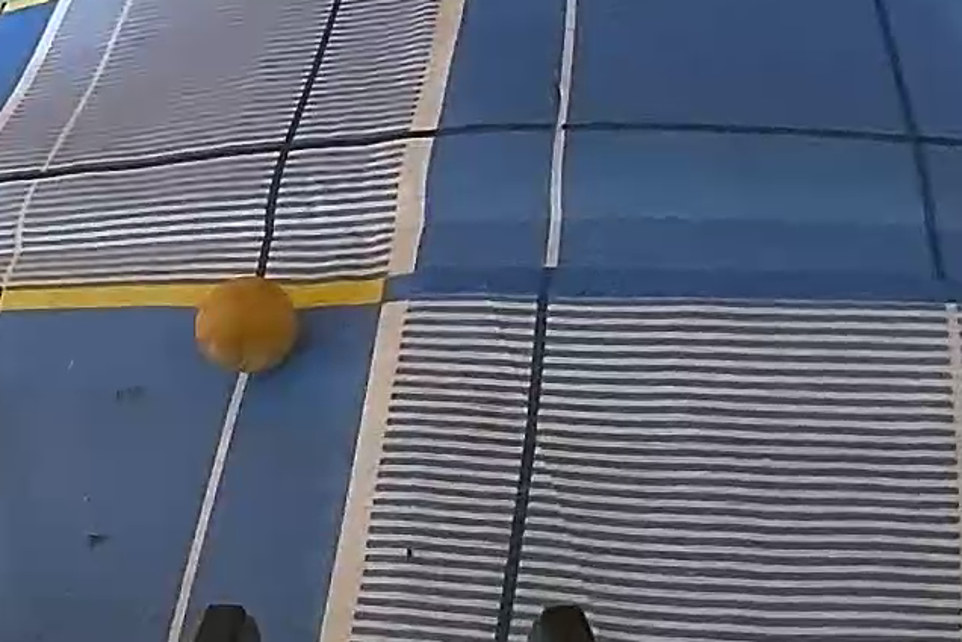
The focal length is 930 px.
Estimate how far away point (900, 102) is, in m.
0.207
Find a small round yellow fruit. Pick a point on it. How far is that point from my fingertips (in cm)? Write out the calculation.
Where the fingertips would meet: at (400, 639), depth: about 12.9 cm
Small round yellow fruit: at (247, 318), depth: about 22.3 cm
Ahead = object depth - fingertip depth = 22.3 - 12.9 = 9.4 cm
Right of the fingertips: about -3.6 cm
Down from the fingertips: about -5.2 cm
Distance = sqrt(ahead^2 + right^2 + down^2) = sqrt(9.4^2 + (-3.6)^2 + (-5.2)^2) = 11.3 cm
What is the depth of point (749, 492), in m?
0.180
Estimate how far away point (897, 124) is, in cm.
20.4
